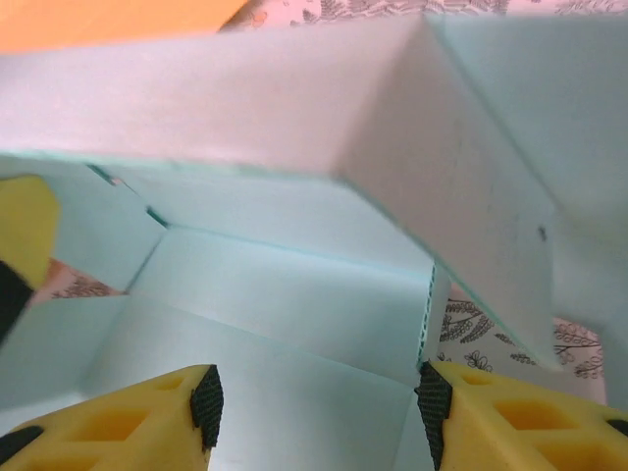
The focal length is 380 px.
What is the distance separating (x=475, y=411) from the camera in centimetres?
6.6

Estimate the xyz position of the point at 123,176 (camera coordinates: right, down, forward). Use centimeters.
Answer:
(-8.4, -2.6, 16.5)

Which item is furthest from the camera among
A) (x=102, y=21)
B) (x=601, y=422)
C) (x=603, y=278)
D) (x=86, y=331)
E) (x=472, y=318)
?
(x=102, y=21)

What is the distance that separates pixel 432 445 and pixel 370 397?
4.7 cm

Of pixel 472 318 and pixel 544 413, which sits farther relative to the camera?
pixel 472 318

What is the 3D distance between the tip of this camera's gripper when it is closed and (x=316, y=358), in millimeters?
54

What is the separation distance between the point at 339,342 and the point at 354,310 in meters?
0.014

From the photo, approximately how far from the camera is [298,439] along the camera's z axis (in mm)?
134

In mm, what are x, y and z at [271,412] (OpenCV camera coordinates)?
(-17, 65, 141)

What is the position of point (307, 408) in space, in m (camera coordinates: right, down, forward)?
(-0.003, 0.063, 0.138)

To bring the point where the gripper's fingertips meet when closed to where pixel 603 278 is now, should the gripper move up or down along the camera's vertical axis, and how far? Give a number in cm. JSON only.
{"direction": "up", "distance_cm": 2.3}

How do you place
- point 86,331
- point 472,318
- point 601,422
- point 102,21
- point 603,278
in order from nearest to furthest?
1. point 601,422
2. point 603,278
3. point 472,318
4. point 86,331
5. point 102,21

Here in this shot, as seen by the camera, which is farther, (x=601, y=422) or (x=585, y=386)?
(x=585, y=386)

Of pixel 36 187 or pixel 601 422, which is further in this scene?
pixel 36 187

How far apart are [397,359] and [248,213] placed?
7.9cm

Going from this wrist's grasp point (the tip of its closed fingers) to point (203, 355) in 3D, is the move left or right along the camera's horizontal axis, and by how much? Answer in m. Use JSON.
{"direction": "left", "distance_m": 0.048}

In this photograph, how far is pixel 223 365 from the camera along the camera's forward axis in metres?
0.155

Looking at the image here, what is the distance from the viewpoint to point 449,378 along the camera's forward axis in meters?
0.079

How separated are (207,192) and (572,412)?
0.423ft

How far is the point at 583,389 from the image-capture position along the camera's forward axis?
118 millimetres

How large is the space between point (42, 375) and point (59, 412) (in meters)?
0.137

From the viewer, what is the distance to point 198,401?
0.255ft

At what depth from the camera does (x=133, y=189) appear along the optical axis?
17.4 centimetres

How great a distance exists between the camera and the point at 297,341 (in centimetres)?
15.1

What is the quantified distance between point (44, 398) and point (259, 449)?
0.109 meters

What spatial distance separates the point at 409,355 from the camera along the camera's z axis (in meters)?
0.135

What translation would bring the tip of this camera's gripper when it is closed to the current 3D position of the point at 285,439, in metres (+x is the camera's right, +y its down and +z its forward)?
(-0.012, 0.037, 0.042)
